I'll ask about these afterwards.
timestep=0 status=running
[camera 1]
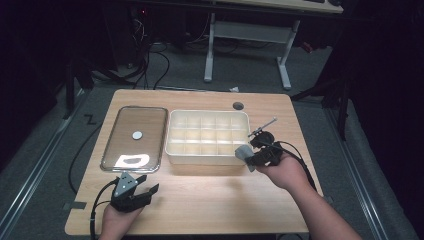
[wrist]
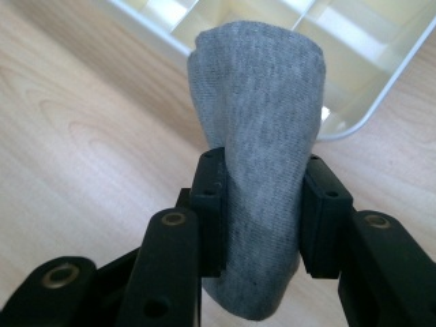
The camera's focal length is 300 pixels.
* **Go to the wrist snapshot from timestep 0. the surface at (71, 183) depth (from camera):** 22.7 centimetres.
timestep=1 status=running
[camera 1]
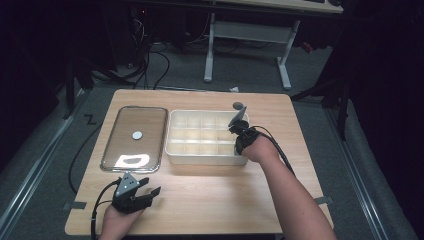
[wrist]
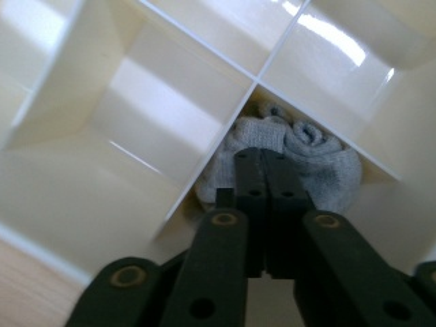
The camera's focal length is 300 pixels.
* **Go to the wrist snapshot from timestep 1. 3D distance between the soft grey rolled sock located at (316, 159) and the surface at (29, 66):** 13.5 centimetres.
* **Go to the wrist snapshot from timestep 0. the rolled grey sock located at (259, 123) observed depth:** 8.1 centimetres.
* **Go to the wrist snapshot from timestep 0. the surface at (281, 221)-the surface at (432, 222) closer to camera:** The surface at (281, 221).
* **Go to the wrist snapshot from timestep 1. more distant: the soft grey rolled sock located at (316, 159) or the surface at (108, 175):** The surface at (108, 175).
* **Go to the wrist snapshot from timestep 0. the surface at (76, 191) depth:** 22.6 centimetres.
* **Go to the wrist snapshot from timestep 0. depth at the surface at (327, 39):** 21.4 centimetres.
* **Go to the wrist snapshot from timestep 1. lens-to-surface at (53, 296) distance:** 16.7 centimetres.
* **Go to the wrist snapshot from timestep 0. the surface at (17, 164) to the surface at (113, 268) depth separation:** 16.6 centimetres.
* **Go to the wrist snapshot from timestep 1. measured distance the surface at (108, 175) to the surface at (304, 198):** 8.4 centimetres.
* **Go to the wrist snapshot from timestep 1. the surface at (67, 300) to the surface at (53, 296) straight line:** 0.8 centimetres.
